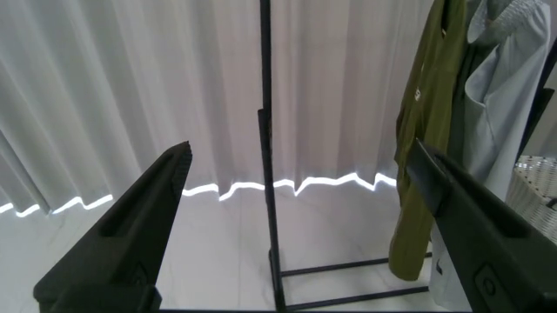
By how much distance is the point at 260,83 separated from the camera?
1273 mm

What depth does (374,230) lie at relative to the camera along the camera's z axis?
4.286 feet

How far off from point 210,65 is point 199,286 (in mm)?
907

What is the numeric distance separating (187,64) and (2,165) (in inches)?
39.14

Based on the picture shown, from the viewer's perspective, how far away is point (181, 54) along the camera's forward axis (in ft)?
3.753

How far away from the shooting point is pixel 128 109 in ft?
4.055

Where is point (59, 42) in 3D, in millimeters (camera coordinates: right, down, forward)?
(-824, -442, 1045)

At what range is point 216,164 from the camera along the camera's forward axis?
143.3cm

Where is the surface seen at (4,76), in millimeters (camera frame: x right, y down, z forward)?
(-1076, -324, 1091)

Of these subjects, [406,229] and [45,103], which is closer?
[406,229]

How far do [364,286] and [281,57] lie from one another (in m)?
0.997

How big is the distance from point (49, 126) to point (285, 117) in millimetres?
1065

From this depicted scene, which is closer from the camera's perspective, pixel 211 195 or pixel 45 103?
pixel 45 103

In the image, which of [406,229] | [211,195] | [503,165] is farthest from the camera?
[211,195]

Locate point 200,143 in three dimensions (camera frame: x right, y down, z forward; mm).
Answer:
(-375, -72, 1384)

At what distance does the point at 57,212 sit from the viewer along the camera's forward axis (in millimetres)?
1428

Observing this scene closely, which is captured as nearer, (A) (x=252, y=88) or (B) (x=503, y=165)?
(B) (x=503, y=165)

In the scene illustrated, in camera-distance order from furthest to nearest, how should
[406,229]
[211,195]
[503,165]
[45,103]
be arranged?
[211,195], [45,103], [406,229], [503,165]

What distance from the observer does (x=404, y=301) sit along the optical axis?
1.023 m

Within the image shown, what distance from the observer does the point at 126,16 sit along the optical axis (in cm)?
104.0

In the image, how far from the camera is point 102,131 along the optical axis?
1266mm

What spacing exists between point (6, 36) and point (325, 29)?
3.991 feet

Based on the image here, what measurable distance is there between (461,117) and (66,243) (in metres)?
1.593
